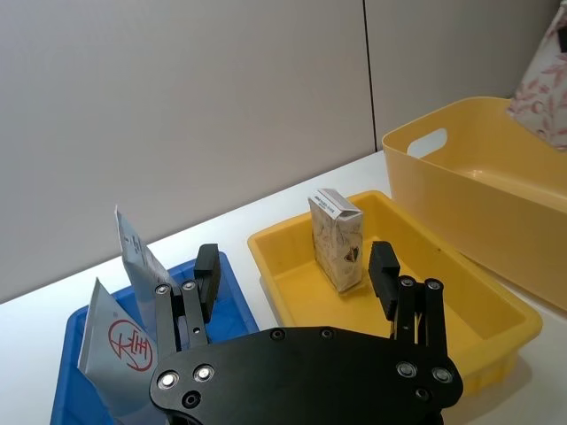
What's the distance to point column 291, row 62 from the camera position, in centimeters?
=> 55.7
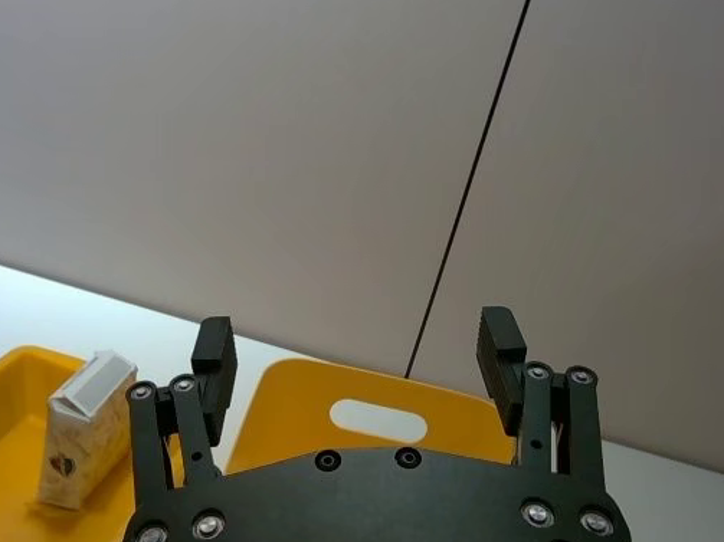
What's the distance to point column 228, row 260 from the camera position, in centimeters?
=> 63.1
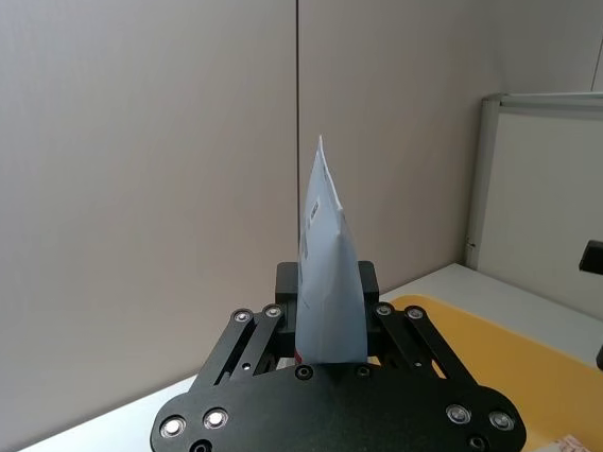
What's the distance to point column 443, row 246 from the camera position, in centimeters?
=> 92.1
